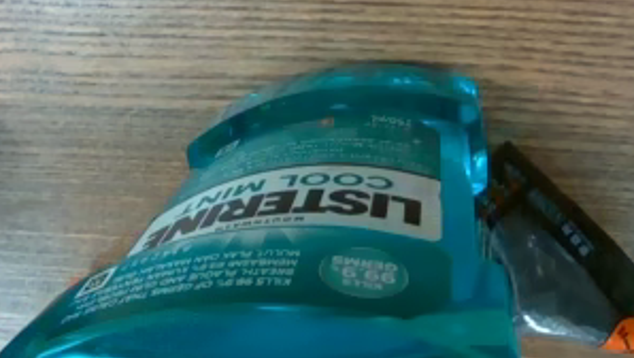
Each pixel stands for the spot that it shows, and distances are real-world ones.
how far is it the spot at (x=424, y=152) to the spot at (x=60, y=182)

5.4 inches

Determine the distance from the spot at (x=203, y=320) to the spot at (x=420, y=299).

1.1 inches

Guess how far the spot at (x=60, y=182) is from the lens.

8.9 inches

